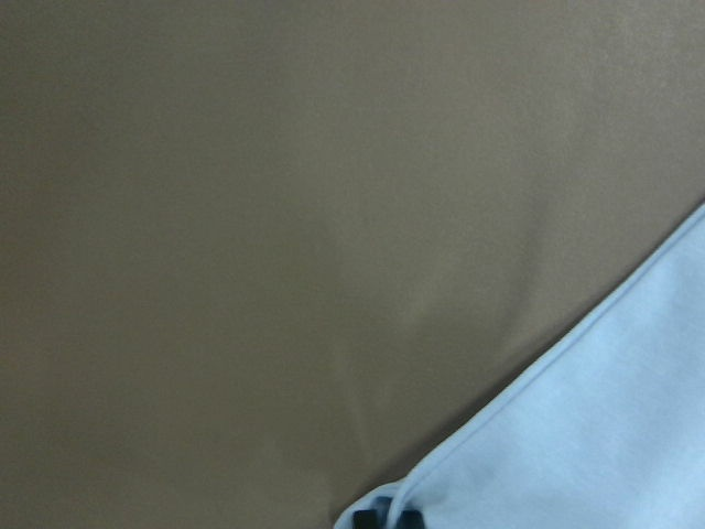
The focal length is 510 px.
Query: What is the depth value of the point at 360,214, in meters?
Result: Its depth is about 0.161 m.
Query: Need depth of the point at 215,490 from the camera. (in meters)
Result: Around 0.161 m.
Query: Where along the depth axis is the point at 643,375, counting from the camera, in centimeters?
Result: Depth: 16.6 cm.
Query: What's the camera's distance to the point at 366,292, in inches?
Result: 6.4 in from the camera.
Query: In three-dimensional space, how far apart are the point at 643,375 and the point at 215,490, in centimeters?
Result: roughly 14.2 cm
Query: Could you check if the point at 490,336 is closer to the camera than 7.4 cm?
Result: no
